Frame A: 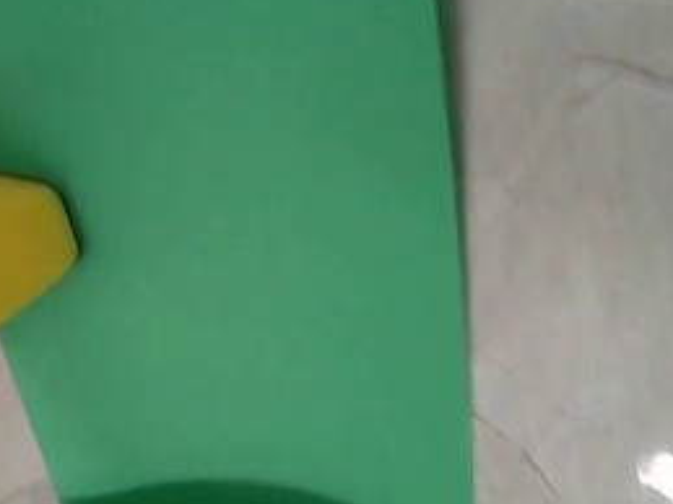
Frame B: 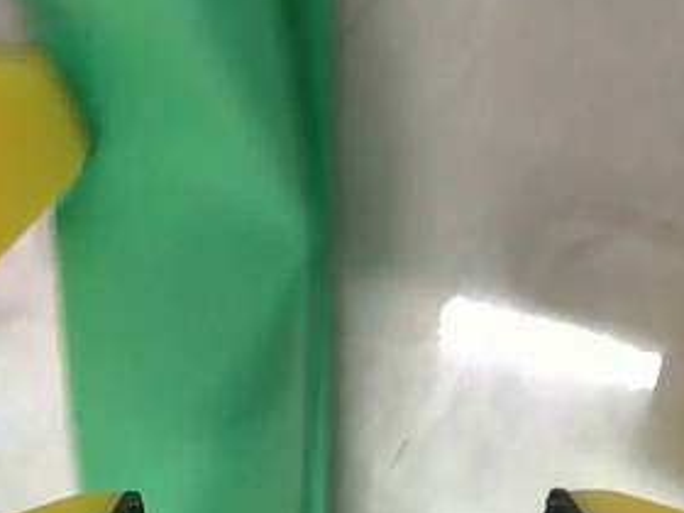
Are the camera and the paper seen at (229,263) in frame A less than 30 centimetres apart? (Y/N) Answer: Y
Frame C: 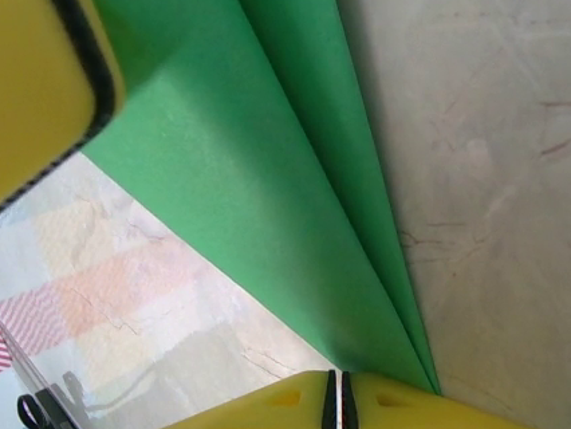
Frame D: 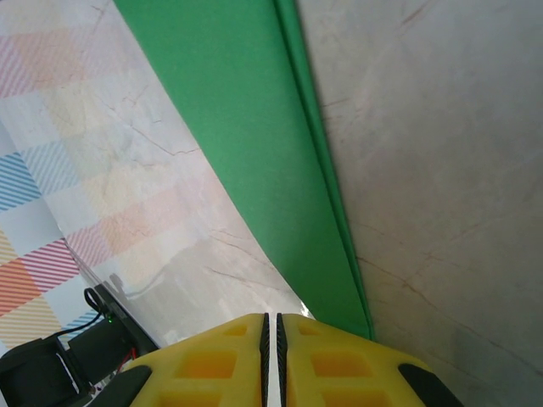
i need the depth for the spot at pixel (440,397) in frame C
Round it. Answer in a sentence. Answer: The camera is 8 centimetres from the spot at pixel (440,397) in frame C.
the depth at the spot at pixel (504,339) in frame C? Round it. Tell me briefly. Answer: Maybe 6 centimetres.
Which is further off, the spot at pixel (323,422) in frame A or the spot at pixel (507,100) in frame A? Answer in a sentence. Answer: The spot at pixel (323,422) in frame A is further away.
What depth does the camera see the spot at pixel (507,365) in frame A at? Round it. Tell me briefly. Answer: Maybe 14 centimetres.
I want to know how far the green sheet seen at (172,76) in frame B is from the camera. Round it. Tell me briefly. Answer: Somewhere near 11 centimetres.
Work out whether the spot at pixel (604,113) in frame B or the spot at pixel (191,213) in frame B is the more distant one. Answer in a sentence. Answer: The spot at pixel (191,213) in frame B is the more distant one.
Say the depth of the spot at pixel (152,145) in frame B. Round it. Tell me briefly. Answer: 12 centimetres, roughly.
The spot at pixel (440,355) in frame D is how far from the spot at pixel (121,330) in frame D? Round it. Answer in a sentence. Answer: I'd say 42 centimetres.
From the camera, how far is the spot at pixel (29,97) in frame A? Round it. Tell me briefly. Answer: About 16 centimetres from the camera.
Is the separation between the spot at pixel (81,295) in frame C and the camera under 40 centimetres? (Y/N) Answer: Y
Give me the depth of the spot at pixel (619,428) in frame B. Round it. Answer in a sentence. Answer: It's roughly 10 centimetres from the lens.
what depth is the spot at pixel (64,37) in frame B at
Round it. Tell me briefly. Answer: 12 centimetres from the camera.
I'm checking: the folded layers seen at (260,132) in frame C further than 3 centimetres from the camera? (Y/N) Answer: Y
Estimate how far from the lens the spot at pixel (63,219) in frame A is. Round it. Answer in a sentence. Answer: That's 17 centimetres.
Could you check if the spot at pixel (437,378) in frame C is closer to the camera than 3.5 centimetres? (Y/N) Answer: N
